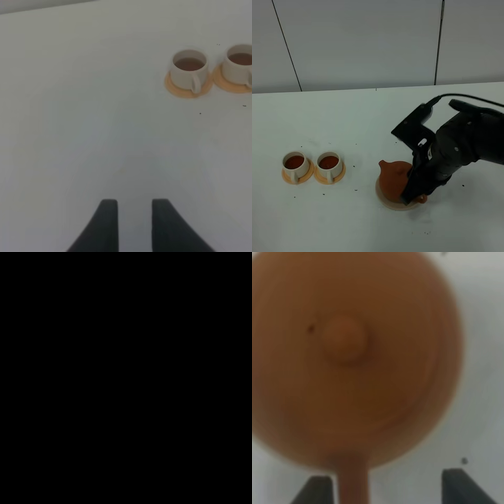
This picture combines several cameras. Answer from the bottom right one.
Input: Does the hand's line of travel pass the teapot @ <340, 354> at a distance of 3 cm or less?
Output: Yes
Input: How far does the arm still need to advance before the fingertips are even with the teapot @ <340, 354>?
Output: 77 mm
